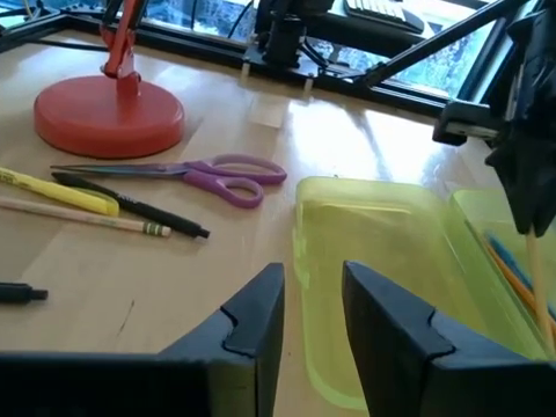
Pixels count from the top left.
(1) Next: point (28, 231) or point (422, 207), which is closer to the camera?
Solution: The closer one is point (28, 231).
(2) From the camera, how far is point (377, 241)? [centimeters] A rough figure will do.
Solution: Point (377, 241) sits about 34 cm away.
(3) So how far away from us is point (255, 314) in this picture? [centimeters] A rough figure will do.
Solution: Its depth is about 7 cm.
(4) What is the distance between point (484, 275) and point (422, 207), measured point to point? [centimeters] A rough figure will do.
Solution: It comes to 10 cm.
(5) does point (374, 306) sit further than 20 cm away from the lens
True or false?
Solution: False.
